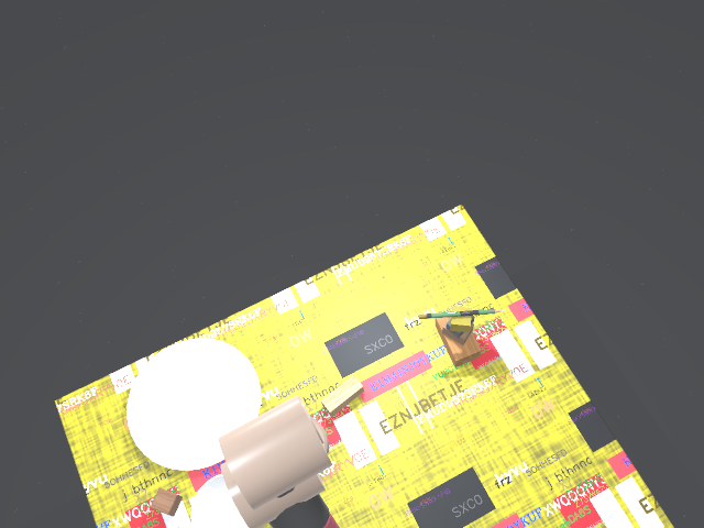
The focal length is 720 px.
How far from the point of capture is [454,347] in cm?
119.6

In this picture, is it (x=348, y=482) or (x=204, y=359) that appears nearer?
(x=348, y=482)

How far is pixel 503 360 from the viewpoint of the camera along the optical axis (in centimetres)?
122.2

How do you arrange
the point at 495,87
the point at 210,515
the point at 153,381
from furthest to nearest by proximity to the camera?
the point at 495,87
the point at 153,381
the point at 210,515

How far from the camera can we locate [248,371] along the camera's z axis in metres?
1.234

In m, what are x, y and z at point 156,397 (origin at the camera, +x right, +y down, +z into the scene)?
(-0.326, 0.224, 1.235)

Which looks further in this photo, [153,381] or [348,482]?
[153,381]

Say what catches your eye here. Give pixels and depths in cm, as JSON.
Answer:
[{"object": "plate", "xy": [191, 402], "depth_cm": 122.9}, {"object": "block", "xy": [342, 396], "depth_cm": 118.3}, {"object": "cube", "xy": [460, 321], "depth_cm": 112.3}]

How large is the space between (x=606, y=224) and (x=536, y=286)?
0.313 metres

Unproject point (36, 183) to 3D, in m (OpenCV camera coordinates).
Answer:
(-1.023, -0.263, 2.425)

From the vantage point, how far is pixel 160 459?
1183 millimetres

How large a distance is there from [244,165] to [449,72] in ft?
2.548

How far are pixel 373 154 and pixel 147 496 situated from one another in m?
1.465

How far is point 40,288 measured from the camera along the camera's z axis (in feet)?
7.423

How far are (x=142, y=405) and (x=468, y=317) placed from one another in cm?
55.9

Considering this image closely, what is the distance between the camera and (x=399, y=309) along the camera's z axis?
127.4cm

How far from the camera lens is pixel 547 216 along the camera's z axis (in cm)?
224.1

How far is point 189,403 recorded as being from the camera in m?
1.228
